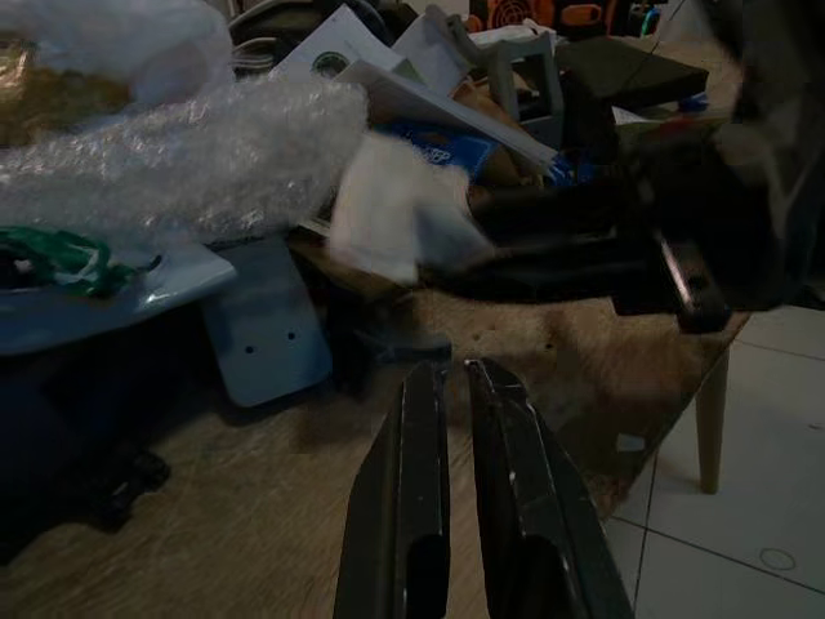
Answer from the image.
Prompt: What's the actual width across the tissue, in meters? Answer in a sentence.
Response: The physical width of the tissue comes out to 0.058 m.

Prompt: At what distance from the camera does the tissue appear, in meters? Answer in a sentence.
Response: From the viewpoint of this photo, the tissue is 0.181 m away.

